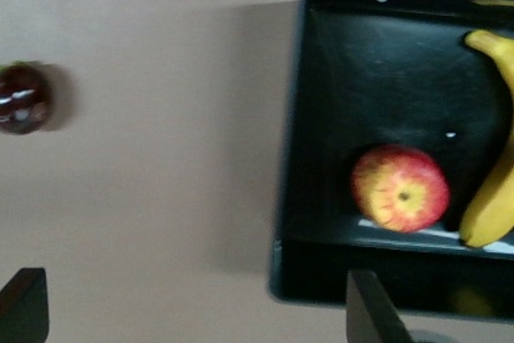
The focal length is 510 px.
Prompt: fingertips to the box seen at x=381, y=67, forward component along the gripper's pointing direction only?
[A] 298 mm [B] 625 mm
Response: [A] 298 mm

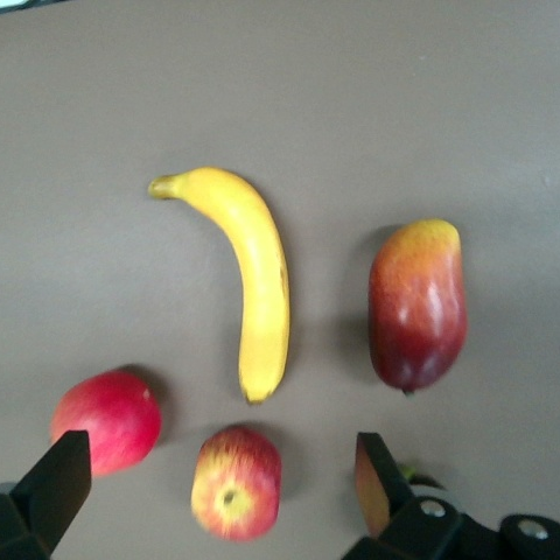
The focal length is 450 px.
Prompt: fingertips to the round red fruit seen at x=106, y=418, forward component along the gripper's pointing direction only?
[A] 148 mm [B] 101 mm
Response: [A] 148 mm

